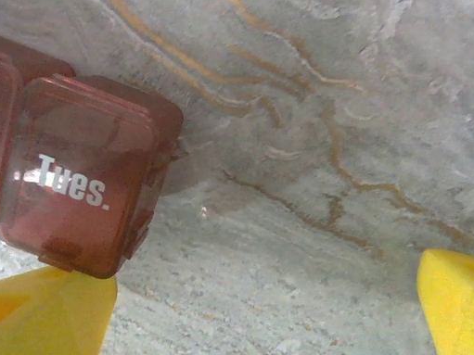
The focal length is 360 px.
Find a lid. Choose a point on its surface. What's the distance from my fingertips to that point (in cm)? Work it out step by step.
Where the fingertips would meet: pixel (266, 270), depth ≈ 9.3 cm
Lid: pixel (87, 142), depth ≈ 7.3 cm
Ahead = object depth - fingertip depth = 7.3 - 9.3 = -2.0 cm
Right of the fingertips ≈ -3.6 cm
Down from the fingertips ≈ -3.4 cm
Total distance = sqrt(ahead^2 + right^2 + down^2) = sqrt((-2.0)^2 + (-3.6)^2 + (-3.4)^2) = 5.3 cm
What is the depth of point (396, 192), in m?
0.093
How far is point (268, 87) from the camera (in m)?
0.089
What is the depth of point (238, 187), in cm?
9.5
